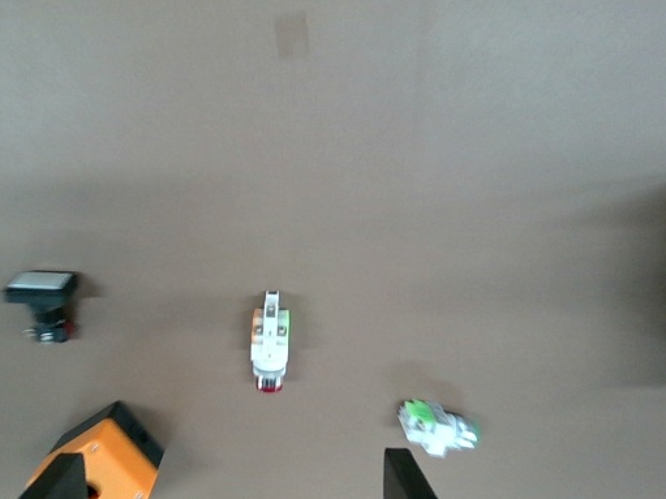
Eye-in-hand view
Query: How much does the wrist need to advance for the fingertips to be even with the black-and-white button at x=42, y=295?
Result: About 24.3 cm along the axis.
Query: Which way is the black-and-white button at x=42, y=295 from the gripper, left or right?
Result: Left, that's it.
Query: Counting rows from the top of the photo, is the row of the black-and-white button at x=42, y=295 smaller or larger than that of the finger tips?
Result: The row number is smaller for the black-and-white button at x=42, y=295.
